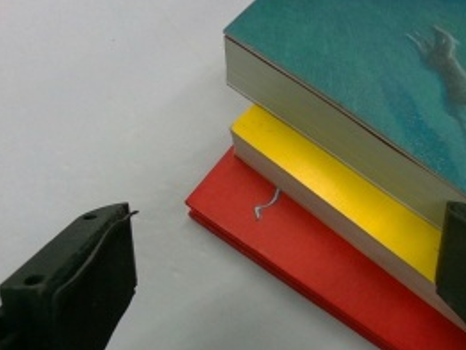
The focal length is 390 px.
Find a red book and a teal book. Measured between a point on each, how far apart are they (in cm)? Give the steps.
Red book: pixel (288, 241), depth ≈ 12.6 cm
Teal book: pixel (454, 83), depth ≈ 10.0 cm
Gap across the image ≈ 6.0 cm
Depth gap = 12.6 − 10.0 = 2.6 cm
Distance = √(gap across the image² + depth gap²) = √(6.0² + 2.6²) = 6.5 cm
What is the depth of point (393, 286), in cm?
11.8
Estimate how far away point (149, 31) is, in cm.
19.2
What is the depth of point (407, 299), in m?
0.116
